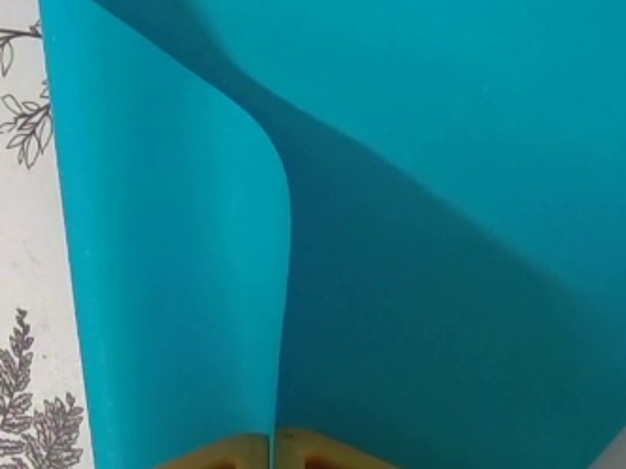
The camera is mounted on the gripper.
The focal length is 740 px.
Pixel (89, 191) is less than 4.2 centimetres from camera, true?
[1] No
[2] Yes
[1]
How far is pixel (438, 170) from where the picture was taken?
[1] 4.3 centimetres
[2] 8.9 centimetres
[2]
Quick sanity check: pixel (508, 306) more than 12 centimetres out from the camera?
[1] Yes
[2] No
[2]
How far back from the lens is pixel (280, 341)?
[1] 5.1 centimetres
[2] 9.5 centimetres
[2]
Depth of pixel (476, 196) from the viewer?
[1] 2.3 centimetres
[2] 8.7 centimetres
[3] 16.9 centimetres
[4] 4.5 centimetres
[2]
